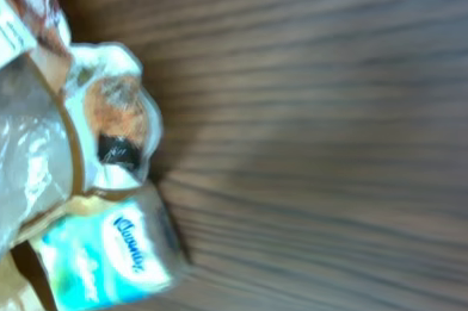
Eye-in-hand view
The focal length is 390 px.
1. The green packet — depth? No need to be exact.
0.18 m
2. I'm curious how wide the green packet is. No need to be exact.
0.05 m
